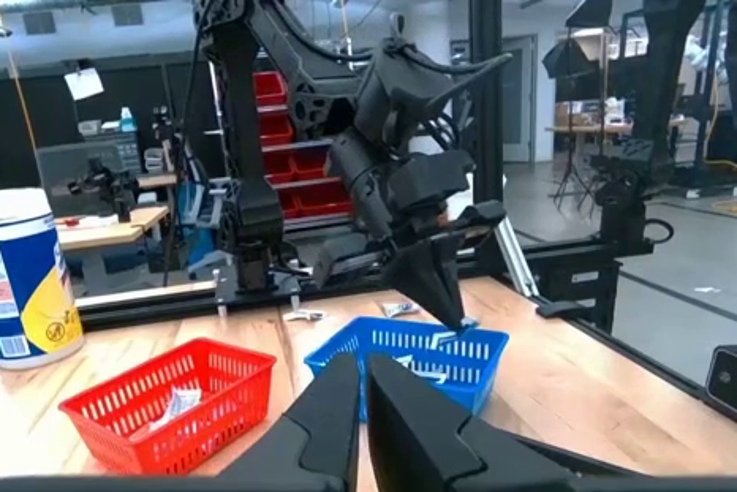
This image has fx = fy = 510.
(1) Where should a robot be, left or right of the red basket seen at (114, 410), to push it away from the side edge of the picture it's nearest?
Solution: Left.
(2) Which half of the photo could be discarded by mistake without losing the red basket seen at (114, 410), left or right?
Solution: Right.
